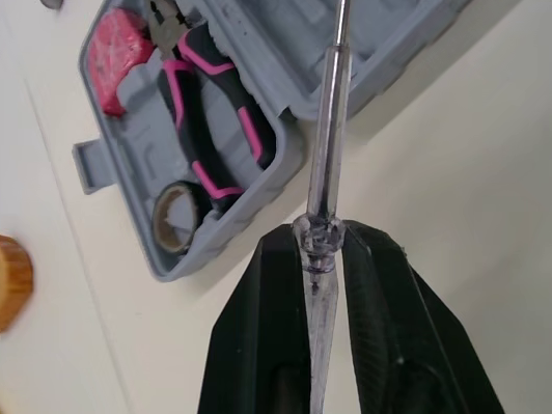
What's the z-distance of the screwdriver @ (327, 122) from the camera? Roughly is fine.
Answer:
9 centimetres
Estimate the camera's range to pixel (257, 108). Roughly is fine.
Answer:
19 centimetres
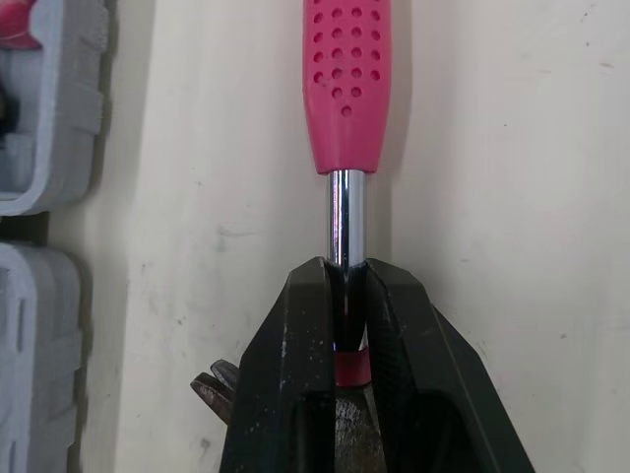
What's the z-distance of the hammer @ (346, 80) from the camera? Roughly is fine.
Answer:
9 centimetres
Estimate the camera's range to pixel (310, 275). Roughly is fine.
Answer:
8 centimetres
